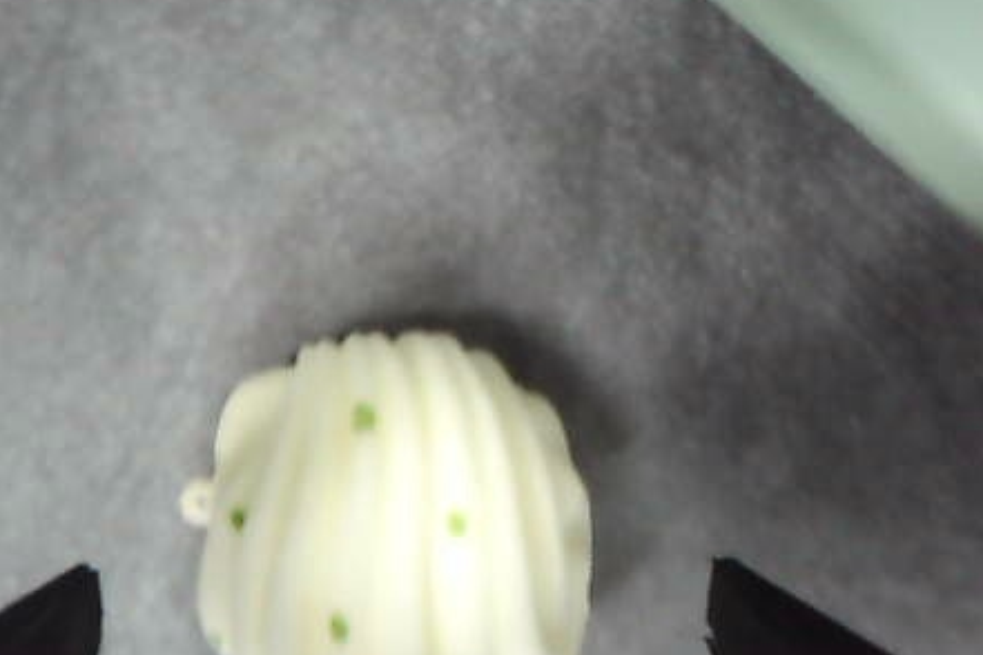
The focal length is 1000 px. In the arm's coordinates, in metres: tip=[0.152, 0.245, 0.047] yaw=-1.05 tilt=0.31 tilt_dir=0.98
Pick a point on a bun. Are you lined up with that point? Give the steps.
Bun: pixel (400, 571)
Going straight down, the gripper lands at: (411, 596)
Gap right in the image: about -0.001 m
Gap up in the image: about 0.004 m
Image right, in the arm's axes = (cos(yaw), sin(yaw)) = (cos(-1.05), sin(-1.05)) = (0.498, -0.867)
Image up, in the arm's axes = (-sin(yaw), cos(yaw)) = (0.867, 0.498)
Move = gap right * image right + gap up * image up = -0.001 * (0.498, -0.867) + 0.004 * (0.867, 0.498) = (0.003, 0.003) m
Goal = tip + move = (0.152, 0.245) + (0.003, 0.003) = (0.155, 0.248) m
Length of the move = sqrt(0.003^2 + 0.003^2) = 0.004 m
Lined up (within 0.02 m)? 0.004 < 0.02, so yes
